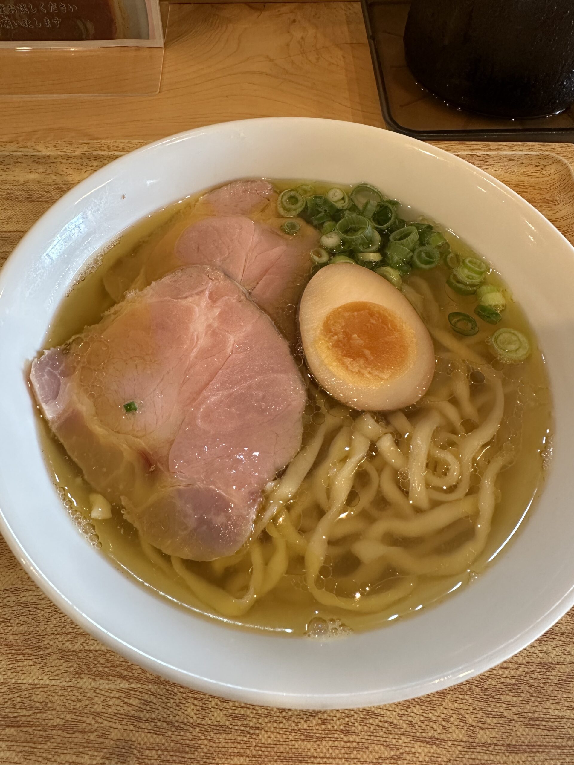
Which object lies further away from the lens, pixel (220, 199) or the pink pork slice at (179, 412)? pixel (220, 199)
Give an estimate of the distance between the soft-boiled egg half at (364, 339) and the pink pork slice at (179, 412). [inches] Roughly is fine. Just the number. 3
Is the egg yolk nearer than 7 in to the camera or not? Reply YES or NO. NO
Out of pixel (230, 431) and pixel (475, 2), which is closer in? pixel (230, 431)
What's the as-the-crow-flies distance from the egg yolk at (366, 343) to pixel (220, 199)? [inches] Roughly is fine. Just the number. 3
How far back from the lens is the soft-boiled egg half? [inches] Roughly is fine. Just the number. 9
Estimate the true distance between pixel (475, 2) and pixel (230, 431). [inches] Roughly is fine. Just the number. 8
